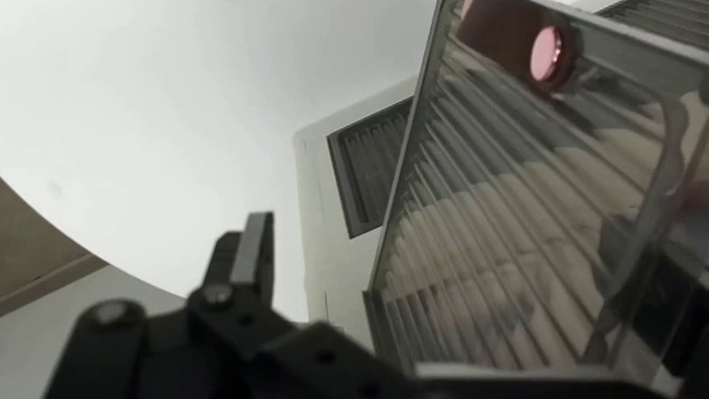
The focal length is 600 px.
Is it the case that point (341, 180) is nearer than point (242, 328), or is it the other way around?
point (242, 328)

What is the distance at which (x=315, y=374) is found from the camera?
0.089 meters

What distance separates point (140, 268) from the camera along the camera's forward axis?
716 mm

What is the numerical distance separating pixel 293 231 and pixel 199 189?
0.396ft

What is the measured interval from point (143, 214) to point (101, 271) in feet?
2.950

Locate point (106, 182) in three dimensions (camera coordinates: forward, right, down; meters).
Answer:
(0.660, -0.281, -0.020)

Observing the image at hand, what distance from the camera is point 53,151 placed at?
0.638 meters

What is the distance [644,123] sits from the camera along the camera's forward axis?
15.0 centimetres

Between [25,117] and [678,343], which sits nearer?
[678,343]

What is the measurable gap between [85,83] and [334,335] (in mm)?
594

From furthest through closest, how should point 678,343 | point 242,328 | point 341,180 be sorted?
point 341,180 > point 678,343 > point 242,328

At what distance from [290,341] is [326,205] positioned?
0.383m

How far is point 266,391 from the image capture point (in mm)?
96

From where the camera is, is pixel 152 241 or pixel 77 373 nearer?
pixel 77 373

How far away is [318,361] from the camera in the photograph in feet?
0.301

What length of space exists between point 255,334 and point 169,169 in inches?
23.13

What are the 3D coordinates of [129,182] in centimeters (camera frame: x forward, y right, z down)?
(66.2, -25.5, -1.9)

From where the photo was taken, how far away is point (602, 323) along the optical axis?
16.1cm

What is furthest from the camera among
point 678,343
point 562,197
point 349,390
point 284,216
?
point 284,216

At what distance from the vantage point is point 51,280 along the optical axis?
155.9 cm

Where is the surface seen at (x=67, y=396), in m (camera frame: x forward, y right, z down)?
(0.088, -0.043, 0.029)

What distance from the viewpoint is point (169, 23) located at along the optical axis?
580 millimetres

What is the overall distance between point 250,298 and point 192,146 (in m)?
0.560
